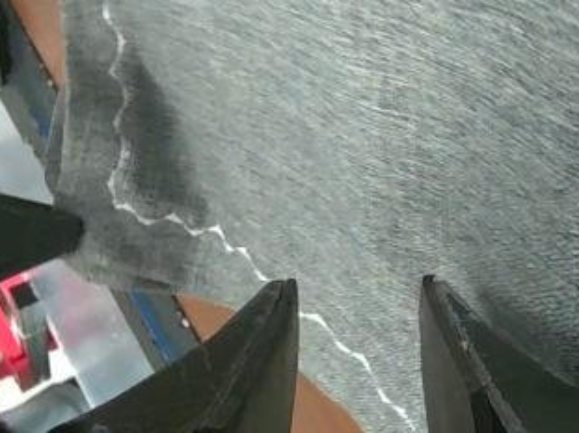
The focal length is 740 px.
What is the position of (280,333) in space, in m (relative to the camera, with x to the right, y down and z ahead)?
(-0.001, 0.019, 0.118)

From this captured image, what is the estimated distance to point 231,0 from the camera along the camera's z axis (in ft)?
0.622

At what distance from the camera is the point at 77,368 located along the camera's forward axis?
2.753ft

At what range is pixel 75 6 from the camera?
27.0cm

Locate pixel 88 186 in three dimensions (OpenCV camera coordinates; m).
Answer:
(-0.070, -0.011, 0.266)

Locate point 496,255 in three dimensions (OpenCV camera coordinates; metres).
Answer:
(0.039, 0.007, 0.137)

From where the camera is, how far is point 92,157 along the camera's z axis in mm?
269

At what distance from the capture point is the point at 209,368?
0.322 feet

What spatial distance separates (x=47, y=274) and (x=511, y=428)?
27.54 inches

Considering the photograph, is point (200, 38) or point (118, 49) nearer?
point (200, 38)

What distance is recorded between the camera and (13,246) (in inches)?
9.80

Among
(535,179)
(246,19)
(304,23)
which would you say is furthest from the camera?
(246,19)

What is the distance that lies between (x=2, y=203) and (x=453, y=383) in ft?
0.624

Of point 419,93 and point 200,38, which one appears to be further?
point 200,38

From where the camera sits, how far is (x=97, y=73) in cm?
27.1

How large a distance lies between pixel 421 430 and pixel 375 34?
98mm

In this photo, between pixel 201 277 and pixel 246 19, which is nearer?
pixel 246 19

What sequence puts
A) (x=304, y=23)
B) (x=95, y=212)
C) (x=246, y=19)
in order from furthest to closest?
1. (x=95, y=212)
2. (x=246, y=19)
3. (x=304, y=23)

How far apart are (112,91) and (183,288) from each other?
7.7cm

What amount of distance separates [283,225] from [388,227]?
0.180ft

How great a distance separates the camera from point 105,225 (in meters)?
0.267

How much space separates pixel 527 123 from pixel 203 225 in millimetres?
169

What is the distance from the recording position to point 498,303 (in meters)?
0.140
